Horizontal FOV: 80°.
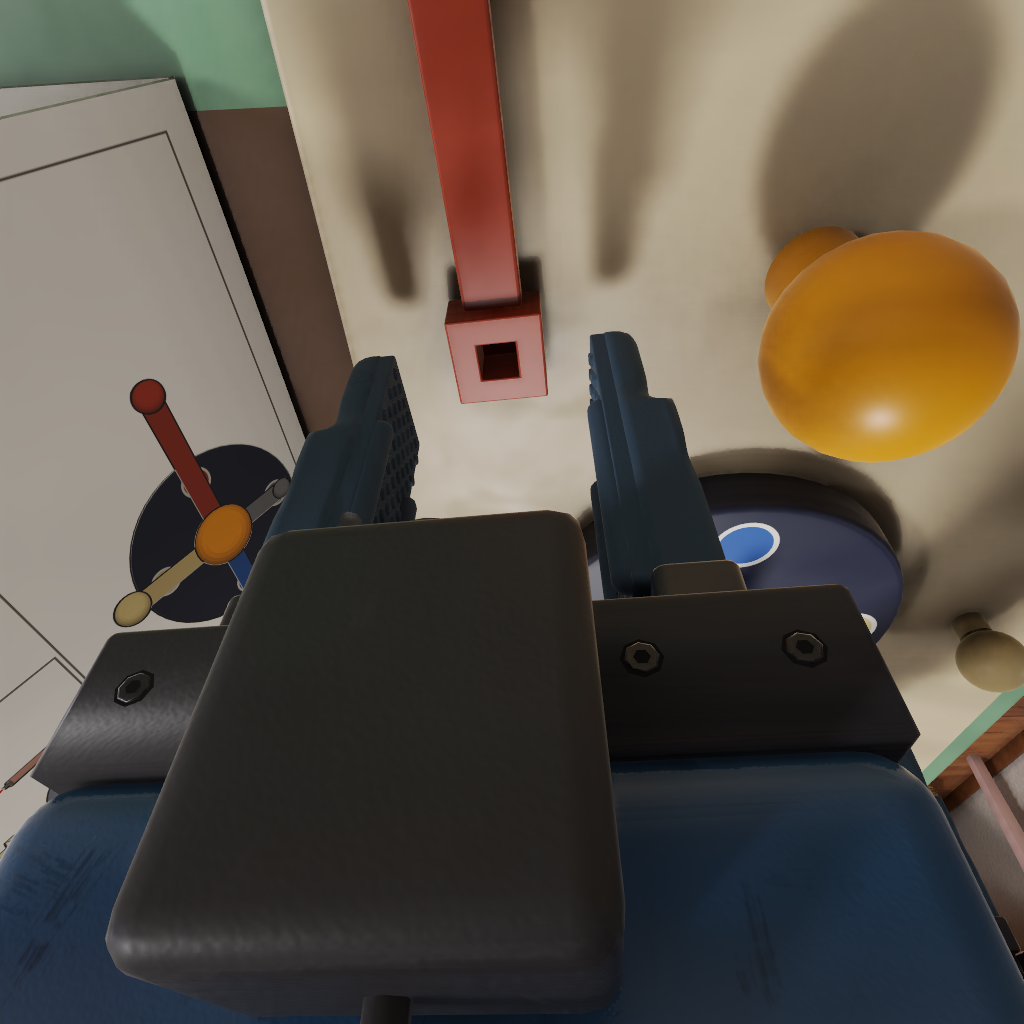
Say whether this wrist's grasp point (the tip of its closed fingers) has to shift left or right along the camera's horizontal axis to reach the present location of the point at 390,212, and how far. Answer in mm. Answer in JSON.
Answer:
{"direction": "left", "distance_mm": 28}

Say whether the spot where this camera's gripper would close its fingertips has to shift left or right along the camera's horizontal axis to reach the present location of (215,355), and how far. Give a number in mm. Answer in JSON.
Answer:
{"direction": "left", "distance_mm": 80}

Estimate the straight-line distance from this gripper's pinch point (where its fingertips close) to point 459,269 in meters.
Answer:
0.034

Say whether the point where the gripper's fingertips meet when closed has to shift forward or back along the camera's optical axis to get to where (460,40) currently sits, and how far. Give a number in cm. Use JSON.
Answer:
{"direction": "back", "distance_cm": 3.1}

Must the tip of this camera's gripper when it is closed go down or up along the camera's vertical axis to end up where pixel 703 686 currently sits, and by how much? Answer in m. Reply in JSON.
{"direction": "down", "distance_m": 0.049}

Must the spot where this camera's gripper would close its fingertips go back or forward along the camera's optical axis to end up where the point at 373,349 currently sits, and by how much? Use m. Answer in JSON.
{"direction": "forward", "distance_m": 0.029}

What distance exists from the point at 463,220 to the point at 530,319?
29mm

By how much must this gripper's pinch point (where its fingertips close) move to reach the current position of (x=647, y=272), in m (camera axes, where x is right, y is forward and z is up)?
(0.041, 0.012, 0.035)

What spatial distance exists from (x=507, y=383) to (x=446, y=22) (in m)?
0.082

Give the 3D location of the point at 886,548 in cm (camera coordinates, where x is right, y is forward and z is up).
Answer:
(13.4, 21.8, -1.3)

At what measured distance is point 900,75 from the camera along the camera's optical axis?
0.136 meters

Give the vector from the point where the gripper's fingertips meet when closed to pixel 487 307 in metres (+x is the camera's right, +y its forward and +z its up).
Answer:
(-0.003, 0.010, 0.025)

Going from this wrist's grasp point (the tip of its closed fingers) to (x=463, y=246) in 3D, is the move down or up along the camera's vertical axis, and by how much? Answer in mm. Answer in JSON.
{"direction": "up", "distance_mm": 37}

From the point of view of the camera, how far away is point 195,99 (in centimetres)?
14.7

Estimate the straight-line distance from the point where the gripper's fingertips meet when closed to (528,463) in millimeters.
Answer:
61

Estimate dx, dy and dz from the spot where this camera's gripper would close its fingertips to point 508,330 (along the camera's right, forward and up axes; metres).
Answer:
(0.002, 0.009, 0.019)

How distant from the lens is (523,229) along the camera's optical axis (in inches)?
6.27

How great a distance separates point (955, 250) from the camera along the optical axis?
11.8 cm

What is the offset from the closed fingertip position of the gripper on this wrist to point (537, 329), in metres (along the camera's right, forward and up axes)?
(0.010, 0.008, 0.019)
